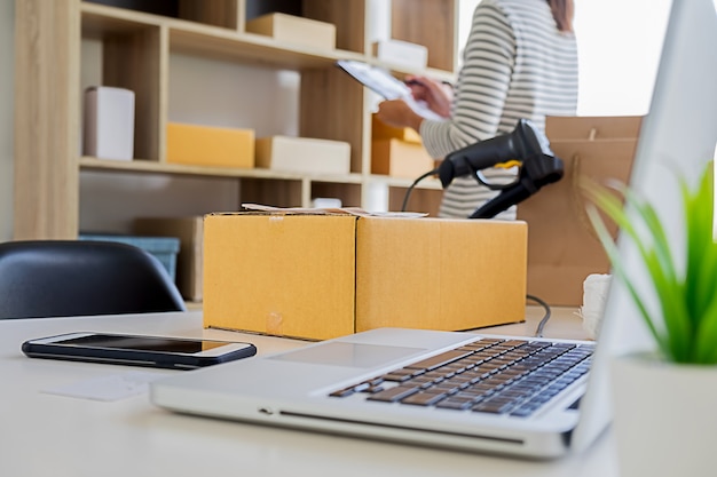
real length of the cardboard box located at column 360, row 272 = 0.288m.
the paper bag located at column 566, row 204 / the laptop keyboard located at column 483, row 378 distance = 0.648m.
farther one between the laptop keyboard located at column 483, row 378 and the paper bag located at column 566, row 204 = The paper bag.
